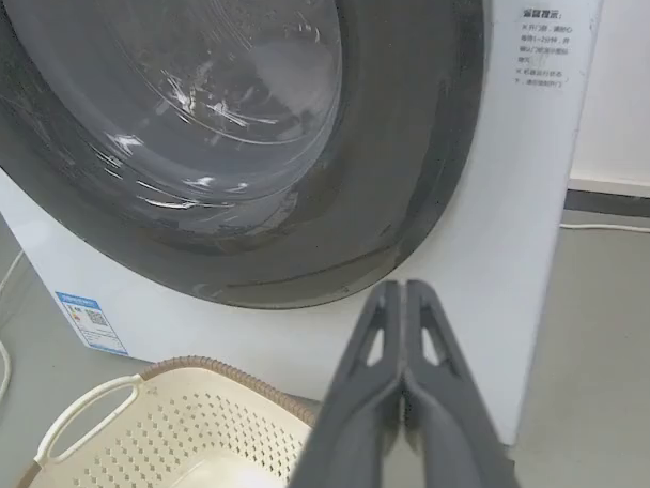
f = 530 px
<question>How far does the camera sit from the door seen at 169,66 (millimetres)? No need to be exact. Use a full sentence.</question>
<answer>The distance from the camera to the door seen at 169,66 is 477 millimetres.</answer>
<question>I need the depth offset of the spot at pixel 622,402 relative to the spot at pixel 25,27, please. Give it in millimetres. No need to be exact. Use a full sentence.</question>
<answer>The distance from the camera to the spot at pixel 622,402 exceeds that to the spot at pixel 25,27 by 145 millimetres.</answer>
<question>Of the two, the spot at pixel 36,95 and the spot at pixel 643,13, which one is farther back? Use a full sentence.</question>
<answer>Of the spot at pixel 36,95 and the spot at pixel 643,13, the more remote from the camera is the spot at pixel 643,13.</answer>
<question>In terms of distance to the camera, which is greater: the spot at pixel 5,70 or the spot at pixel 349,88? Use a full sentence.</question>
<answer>Depth comparison of the spot at pixel 5,70 and the spot at pixel 349,88: the farther is the spot at pixel 5,70.</answer>
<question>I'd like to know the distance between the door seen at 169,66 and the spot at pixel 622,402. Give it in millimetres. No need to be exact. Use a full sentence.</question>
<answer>The real-world distance between the door seen at 169,66 and the spot at pixel 622,402 is approximately 635 millimetres.</answer>
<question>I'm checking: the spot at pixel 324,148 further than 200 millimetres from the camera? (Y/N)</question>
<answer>Y</answer>
